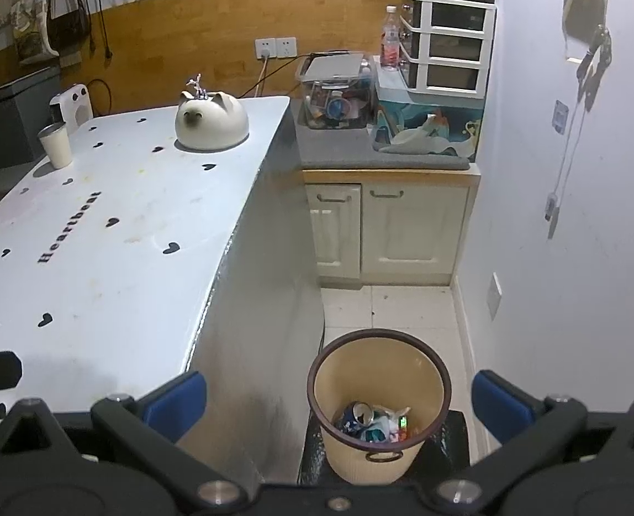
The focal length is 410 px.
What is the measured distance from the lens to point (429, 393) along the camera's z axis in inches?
28.88

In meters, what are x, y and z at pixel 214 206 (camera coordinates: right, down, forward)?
(-0.176, -0.088, 0.681)

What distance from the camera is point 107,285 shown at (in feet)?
1.801

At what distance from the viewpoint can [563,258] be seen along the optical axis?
2.138ft

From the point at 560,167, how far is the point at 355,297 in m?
0.985

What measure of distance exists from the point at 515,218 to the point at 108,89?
71.67 inches

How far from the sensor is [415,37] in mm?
1006

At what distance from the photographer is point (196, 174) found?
2.545 feet

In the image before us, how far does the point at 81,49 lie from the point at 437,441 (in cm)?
210.4

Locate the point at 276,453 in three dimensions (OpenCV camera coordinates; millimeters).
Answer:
(-85, 387, 748)

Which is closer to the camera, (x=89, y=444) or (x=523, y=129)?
(x=89, y=444)

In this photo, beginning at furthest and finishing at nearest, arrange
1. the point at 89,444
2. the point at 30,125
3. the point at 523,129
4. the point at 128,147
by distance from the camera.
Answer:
the point at 30,125
the point at 128,147
the point at 523,129
the point at 89,444

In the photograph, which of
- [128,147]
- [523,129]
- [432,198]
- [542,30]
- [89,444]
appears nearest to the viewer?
[89,444]

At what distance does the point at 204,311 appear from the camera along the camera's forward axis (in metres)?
0.499

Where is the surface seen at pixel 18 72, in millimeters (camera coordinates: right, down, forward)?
(-1560, -965, 1544)

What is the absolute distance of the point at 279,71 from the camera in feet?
5.233

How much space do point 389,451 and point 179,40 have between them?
172.5cm

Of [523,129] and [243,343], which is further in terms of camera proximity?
[523,129]

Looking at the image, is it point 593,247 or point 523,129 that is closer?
point 593,247

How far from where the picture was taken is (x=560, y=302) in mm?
657

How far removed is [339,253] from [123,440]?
139.4cm

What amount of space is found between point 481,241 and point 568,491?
4.009ft

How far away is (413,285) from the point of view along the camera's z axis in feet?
5.098
